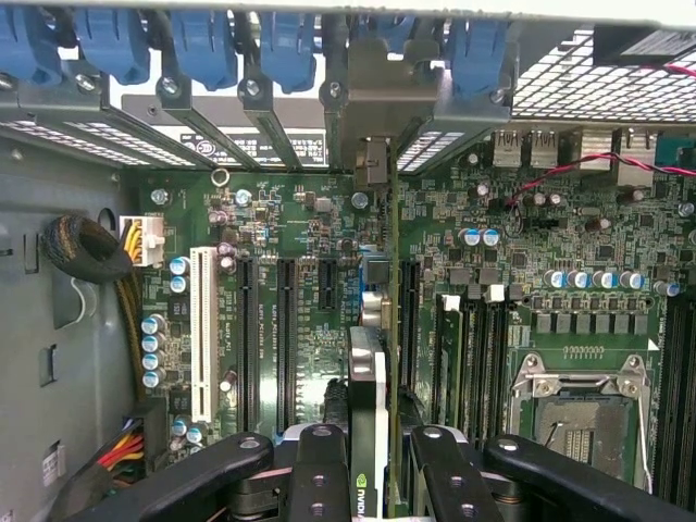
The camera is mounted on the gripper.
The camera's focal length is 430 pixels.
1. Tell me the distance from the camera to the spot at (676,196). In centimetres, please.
The depth is 22.1 centimetres.
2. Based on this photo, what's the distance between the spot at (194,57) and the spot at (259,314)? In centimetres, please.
approx 14.6 centimetres
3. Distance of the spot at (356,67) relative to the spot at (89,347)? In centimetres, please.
I get 16.4 centimetres.
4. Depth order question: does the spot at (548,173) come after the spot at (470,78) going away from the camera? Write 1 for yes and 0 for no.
1
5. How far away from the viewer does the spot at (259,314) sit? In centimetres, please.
I'd estimate 22.0 centimetres.
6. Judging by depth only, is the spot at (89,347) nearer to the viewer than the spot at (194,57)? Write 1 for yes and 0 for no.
0
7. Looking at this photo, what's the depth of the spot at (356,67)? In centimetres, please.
I'd estimate 10.3 centimetres.
